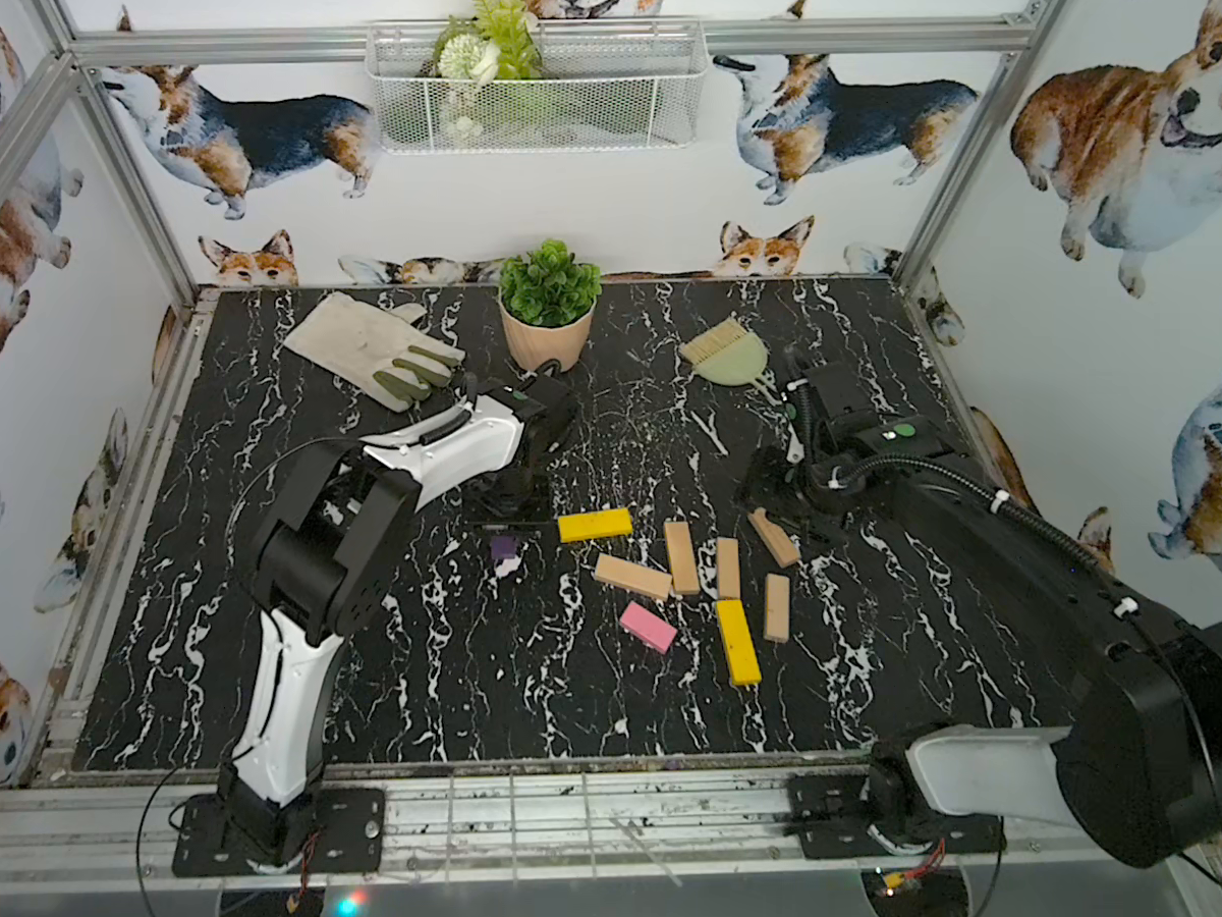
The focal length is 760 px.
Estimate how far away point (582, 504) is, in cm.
98.7
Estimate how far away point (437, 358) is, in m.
1.131
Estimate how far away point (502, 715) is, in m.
0.827
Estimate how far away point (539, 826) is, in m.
0.766
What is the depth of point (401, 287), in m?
1.256
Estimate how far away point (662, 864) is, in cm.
73.7
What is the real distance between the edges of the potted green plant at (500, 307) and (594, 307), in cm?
12.9
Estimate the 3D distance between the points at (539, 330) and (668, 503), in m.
0.283
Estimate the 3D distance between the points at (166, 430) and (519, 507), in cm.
56.8
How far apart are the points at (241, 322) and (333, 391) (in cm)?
22.0
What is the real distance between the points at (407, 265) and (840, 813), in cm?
92.9
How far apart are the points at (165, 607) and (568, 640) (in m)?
0.478
